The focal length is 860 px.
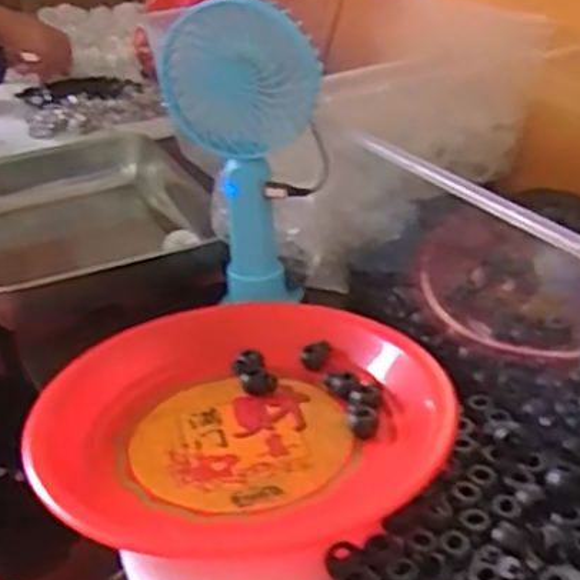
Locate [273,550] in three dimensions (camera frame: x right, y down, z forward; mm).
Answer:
(-7, 116, 391)

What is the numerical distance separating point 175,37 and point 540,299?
0.283 m

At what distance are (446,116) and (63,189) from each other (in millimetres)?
360

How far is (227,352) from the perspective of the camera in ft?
1.862

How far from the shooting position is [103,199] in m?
0.822

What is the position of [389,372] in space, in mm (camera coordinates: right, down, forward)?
(59, 49, 515)

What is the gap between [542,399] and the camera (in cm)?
47.8

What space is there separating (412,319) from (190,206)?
34.1 centimetres

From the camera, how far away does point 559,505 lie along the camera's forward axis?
41.9cm

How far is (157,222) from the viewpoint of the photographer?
2.754ft

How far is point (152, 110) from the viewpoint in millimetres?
979

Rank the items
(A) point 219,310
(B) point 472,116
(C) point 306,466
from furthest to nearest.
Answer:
(B) point 472,116
(A) point 219,310
(C) point 306,466

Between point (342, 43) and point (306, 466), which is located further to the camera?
point (342, 43)

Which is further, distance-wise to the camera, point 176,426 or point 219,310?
point 219,310

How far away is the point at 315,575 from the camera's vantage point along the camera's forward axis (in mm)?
391

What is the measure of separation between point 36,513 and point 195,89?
57.2 cm

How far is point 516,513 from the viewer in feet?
1.379

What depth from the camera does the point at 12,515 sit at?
37.60 inches

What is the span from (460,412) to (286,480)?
104 millimetres

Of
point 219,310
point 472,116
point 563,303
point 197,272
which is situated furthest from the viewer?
point 472,116

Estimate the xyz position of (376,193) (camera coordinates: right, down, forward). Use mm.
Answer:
(70, -78, 695)

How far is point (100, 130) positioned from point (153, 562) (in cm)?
65.0

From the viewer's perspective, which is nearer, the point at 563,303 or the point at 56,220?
the point at 563,303
